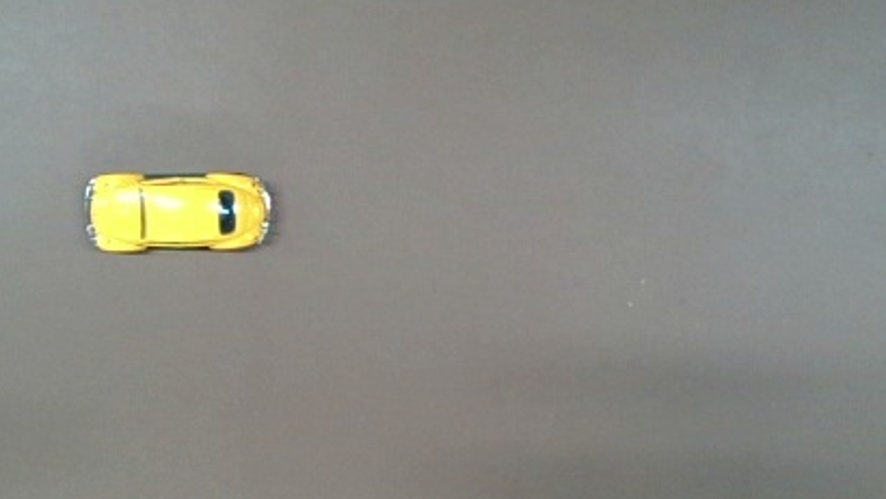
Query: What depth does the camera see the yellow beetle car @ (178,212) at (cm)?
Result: I'd estimate 49.1 centimetres.
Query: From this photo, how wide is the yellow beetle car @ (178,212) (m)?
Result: Roughly 0.043 metres.
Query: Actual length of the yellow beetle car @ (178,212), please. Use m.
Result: around 0.110 metres
